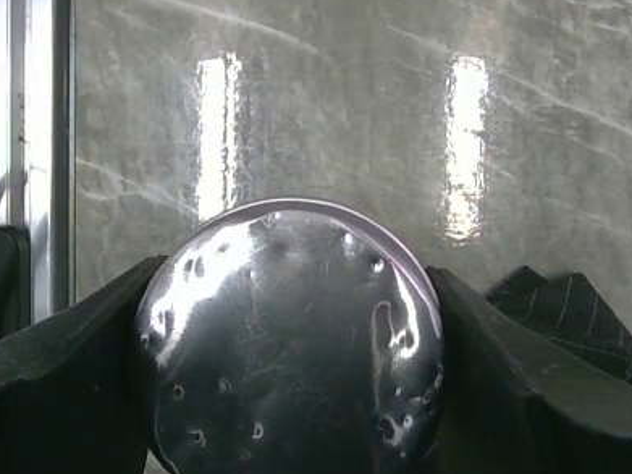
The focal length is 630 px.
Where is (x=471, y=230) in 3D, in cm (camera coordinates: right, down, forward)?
(6.3, -0.3, 25.7)

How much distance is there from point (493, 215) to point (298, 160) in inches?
3.25

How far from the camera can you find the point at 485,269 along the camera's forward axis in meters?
0.26

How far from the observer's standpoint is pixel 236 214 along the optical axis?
0.11 meters

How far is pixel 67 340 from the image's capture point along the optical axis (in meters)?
0.09

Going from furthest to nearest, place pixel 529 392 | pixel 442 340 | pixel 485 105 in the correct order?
pixel 485 105 > pixel 442 340 > pixel 529 392

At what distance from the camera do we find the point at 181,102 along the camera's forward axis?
25.9cm

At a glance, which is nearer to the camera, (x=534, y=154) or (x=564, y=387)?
(x=564, y=387)

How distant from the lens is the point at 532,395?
2.90 inches

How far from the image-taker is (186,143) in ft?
0.85

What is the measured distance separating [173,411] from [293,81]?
0.17 meters

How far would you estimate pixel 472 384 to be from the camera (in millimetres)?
80

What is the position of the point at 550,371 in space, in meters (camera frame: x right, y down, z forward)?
(0.030, 0.017, 0.081)

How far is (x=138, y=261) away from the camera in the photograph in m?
0.27

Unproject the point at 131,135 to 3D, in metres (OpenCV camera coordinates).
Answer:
(-0.076, -0.042, 0.261)

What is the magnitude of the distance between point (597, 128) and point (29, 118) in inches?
9.17

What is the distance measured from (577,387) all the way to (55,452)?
0.06 metres

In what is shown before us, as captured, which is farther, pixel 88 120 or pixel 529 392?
pixel 88 120

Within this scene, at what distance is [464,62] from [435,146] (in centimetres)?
3.6

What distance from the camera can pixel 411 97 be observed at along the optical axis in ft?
0.83

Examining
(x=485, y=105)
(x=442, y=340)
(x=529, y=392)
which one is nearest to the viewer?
(x=529, y=392)

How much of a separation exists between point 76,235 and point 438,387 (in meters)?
0.21

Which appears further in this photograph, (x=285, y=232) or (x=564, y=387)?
(x=285, y=232)
